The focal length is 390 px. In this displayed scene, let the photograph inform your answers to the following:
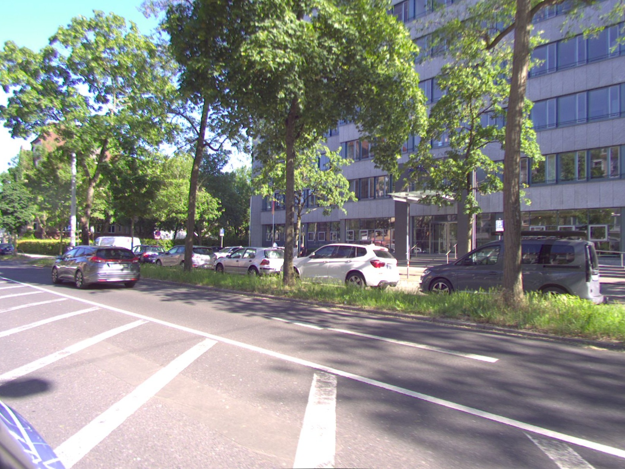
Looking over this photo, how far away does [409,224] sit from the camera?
29771 mm

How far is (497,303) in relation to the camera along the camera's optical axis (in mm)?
7574

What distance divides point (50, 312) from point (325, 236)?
117ft

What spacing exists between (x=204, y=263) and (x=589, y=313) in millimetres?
16823

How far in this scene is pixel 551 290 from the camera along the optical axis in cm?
873

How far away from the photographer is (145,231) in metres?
62.7

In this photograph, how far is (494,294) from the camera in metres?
8.56

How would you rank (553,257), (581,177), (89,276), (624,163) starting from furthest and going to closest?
(581,177)
(624,163)
(89,276)
(553,257)

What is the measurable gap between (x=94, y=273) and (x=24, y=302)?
2.45 metres

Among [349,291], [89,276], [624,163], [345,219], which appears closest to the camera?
[349,291]

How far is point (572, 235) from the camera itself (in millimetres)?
8669

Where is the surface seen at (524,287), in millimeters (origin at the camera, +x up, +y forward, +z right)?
(-1042, 7720, 4303)

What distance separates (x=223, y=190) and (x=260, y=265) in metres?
35.5

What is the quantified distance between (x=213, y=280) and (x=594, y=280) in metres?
11.5

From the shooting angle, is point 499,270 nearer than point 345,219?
Yes

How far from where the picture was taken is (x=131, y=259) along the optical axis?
41.5 feet

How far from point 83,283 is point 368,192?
89.9ft

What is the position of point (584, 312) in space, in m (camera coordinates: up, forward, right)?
(-1.44, 7.15, 5.13)

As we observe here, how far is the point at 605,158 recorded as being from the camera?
27.0 meters

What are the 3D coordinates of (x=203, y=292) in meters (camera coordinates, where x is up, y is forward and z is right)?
(-1.88, 13.27, -3.65)

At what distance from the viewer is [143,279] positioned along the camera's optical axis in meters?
12.9

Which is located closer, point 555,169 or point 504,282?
point 504,282

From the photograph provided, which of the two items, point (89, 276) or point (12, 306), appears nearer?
point (12, 306)
